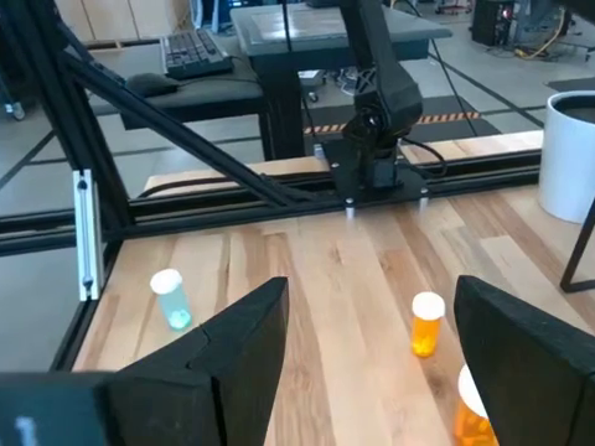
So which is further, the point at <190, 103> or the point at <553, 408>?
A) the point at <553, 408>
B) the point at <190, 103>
B
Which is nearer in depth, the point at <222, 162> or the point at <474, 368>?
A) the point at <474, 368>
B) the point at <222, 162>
A
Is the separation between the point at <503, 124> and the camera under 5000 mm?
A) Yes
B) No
A
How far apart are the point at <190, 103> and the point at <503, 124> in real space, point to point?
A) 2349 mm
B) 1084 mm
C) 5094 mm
A
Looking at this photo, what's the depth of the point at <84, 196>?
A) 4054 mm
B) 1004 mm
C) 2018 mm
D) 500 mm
D
